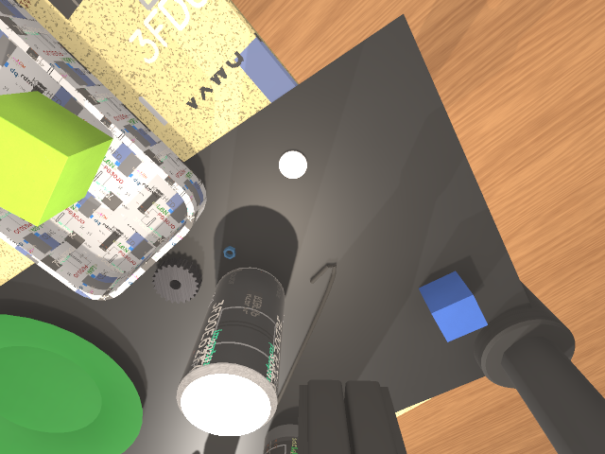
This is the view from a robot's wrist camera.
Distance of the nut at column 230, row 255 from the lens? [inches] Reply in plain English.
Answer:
I'd say 12.6 inches.
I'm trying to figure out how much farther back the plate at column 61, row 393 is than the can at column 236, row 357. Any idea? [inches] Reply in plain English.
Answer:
It's 6.5 inches deeper.
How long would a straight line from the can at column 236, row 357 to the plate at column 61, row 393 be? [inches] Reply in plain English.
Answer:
They're about 11.6 inches apart.
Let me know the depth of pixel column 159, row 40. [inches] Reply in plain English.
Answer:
I'd say 9.9 inches.
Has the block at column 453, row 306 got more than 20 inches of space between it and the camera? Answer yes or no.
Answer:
no
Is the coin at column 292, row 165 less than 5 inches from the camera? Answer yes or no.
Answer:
no
